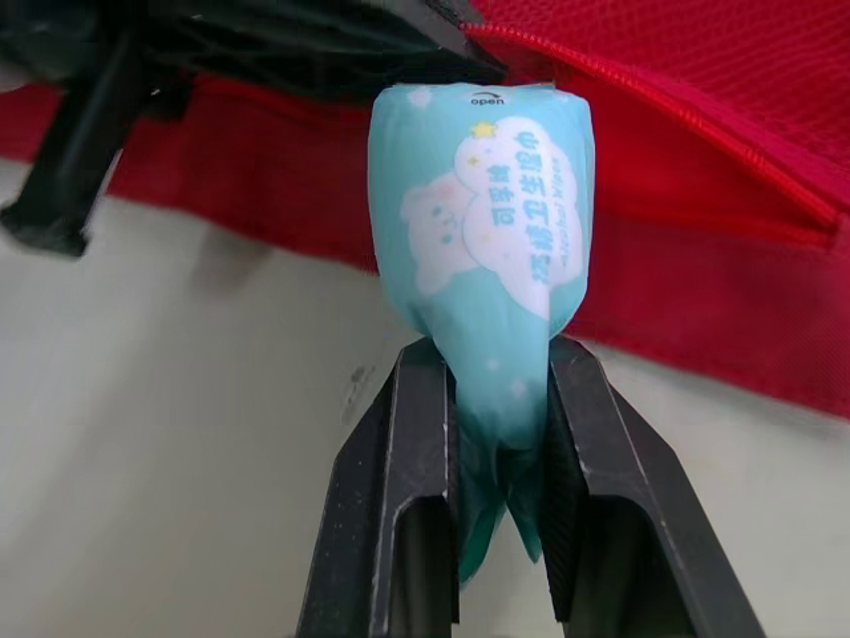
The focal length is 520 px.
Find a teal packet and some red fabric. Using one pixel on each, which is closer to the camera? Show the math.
Teal packet: at (482, 169), depth ~ 7.8 cm
Red fabric: at (741, 72), depth ~ 12.7 cm
Compare the depths: 7.8 < 12.7
Answer: teal packet
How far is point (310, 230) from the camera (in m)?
0.129
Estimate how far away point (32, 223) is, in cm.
9.7
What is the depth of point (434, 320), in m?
0.073
